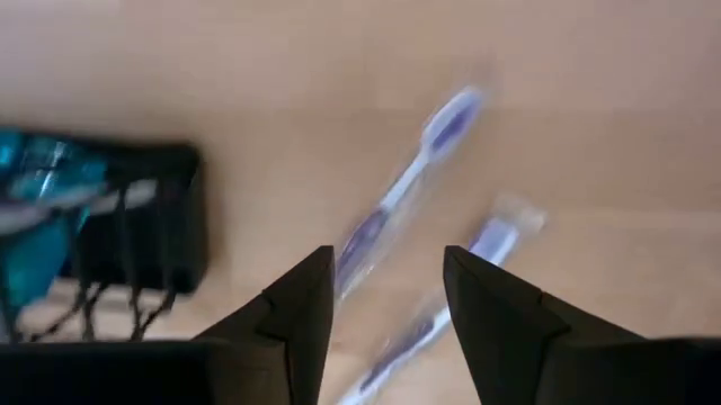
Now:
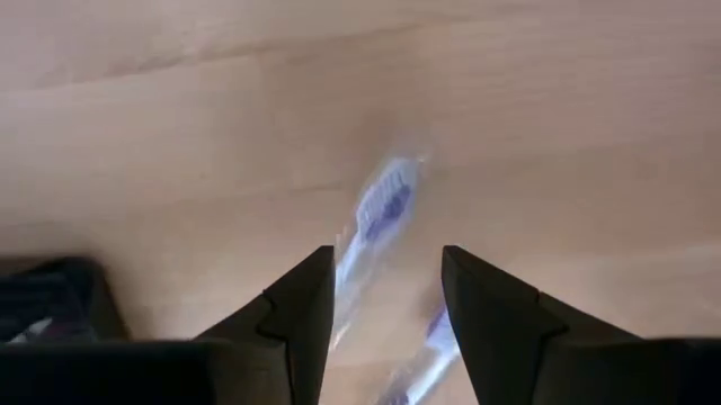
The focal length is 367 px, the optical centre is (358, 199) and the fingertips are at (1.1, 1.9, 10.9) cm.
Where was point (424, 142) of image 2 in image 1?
[489, 81]
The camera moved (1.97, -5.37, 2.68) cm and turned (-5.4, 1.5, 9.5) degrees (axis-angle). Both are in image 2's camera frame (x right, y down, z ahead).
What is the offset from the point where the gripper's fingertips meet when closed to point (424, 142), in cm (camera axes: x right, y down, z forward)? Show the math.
In image 1: (489, 81)
Lens distortion: small
With the camera's turn undone = (489, 81) rotated by (5.4, -1.5, -9.5) degrees = (458, 23)
Shift in y = 23 - 142 = -119 px
Pixels from centre = 23 - 199 = -176 px
Depth = (focal length * move down - pixels from centre * move ahead) / shift = (367 * (-5.37) - (-176) * 2.68) / (-119) = (-1970.79 - (-471.68)) / (-119) = -1499.11 / (-119) = 12.6 cm
Right of the camera = (x - centre x) * depth / focal length = (424 - 358) * 12.6 / 367 = 2.3 cm
Down from the camera = (y - centre y) * depth / focal length = (142 - 199) * 12.6 / 367 = -2.0 cm
Offset = (right, down, depth) - fingertips = (2.3, -2.0, 12.6) - (1.1, 1.9, 10.9) = (1.2, -3.9, 1.7) cm
Between the fingers? no
